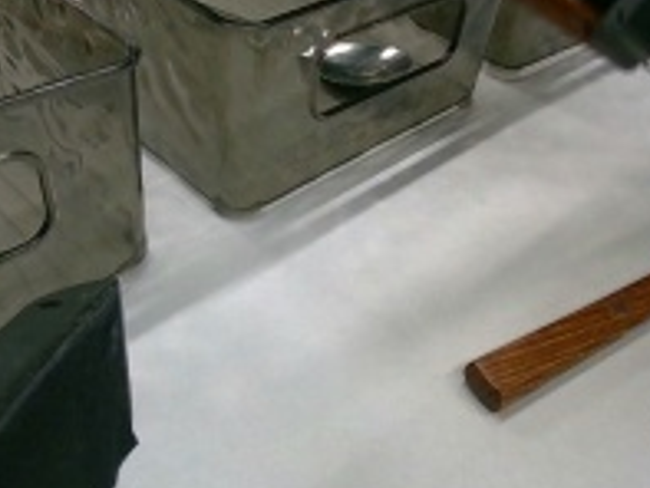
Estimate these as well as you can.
Prompt: From the camera, how far is the spot at column 61, row 473, in meters?
Response: 0.08

Prompt: The spot at column 588, row 150 is how far from the camera, in meters?
Response: 0.32

Prompt: Can you measure the spot at column 61, row 473 to the spot at column 94, row 51, in meters?
Response: 0.16

Prompt: Out of the spot at column 183, row 120 and the spot at column 94, row 51, which is closer in?
Response: spot at column 94, row 51

Prompt: Please tell me the depth of the spot at column 202, row 337 as seen from the camera. Answer in meters.
Response: 0.22

Prompt: Report the depth value at the spot at column 374, row 301. Answer in meters.
Response: 0.24

Prompt: How far into the scene is the spot at column 621, row 14, counting from the camera, in meters?
Response: 0.22

